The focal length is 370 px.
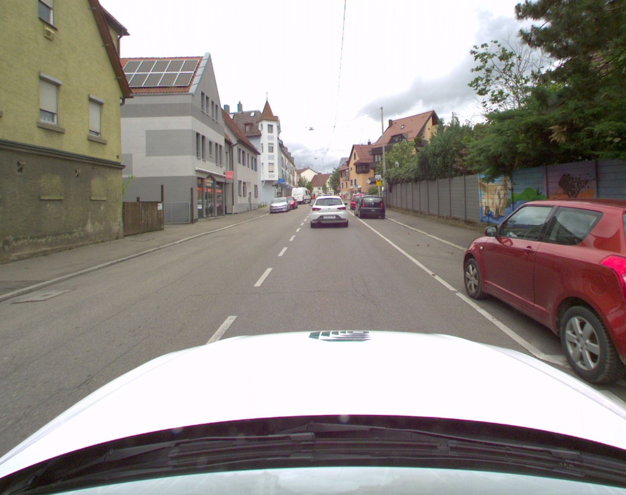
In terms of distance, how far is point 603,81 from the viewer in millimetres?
5978

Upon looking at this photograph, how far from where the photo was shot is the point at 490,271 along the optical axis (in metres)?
4.86

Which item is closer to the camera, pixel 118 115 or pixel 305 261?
pixel 305 261

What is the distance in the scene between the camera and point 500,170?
389 inches

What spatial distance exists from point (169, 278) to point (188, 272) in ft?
2.27

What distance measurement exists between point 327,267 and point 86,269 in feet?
19.4

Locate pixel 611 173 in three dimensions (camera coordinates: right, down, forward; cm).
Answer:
(624, -150, 716)

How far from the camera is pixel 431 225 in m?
16.5

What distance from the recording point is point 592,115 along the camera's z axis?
19.6ft

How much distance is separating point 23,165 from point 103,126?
4.10 m

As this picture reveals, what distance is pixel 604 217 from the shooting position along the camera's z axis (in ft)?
10.0

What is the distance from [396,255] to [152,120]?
19.9m

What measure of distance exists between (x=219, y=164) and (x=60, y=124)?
17.4 meters

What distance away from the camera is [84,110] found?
12.5 meters

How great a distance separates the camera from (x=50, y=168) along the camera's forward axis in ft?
36.6

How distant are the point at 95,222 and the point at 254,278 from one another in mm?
9134

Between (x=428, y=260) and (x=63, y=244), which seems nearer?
(x=428, y=260)

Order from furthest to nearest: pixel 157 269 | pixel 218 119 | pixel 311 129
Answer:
pixel 311 129
pixel 218 119
pixel 157 269

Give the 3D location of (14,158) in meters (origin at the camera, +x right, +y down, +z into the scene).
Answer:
(-7.73, -2.33, 9.79)

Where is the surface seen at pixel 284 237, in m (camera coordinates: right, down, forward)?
(-1.00, -0.42, 13.58)

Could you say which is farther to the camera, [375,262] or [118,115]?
[118,115]

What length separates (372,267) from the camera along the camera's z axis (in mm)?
7641

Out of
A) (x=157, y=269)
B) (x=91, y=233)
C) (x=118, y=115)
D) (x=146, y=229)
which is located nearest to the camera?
(x=157, y=269)
